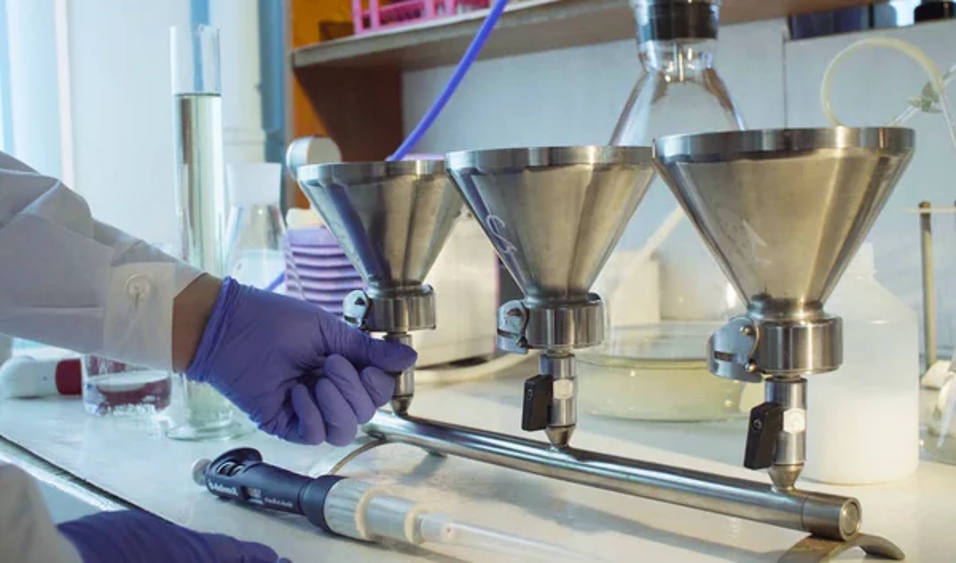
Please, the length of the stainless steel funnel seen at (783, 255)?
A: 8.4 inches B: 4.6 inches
A
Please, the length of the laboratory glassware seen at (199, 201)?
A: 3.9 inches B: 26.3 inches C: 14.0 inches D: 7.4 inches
C
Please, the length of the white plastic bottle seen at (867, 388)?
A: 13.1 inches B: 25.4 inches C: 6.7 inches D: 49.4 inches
C
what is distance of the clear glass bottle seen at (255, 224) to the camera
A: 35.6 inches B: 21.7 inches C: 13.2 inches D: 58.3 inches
D
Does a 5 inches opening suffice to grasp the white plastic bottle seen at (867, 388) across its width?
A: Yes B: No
A
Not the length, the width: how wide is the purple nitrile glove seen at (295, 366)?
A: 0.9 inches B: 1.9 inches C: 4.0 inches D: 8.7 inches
C
